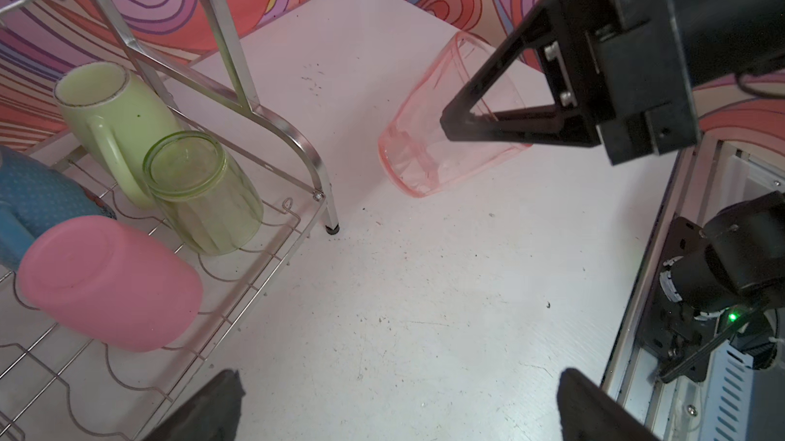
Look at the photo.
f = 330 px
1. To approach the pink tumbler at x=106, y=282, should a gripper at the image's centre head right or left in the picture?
left
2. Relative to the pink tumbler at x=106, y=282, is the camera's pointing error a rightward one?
yes
